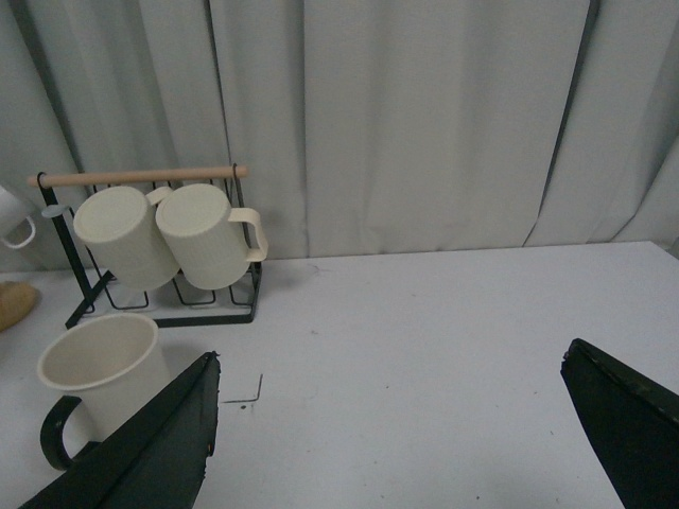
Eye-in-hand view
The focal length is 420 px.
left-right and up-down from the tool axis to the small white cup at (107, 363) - 9.0 in to the left and 8.5 in down
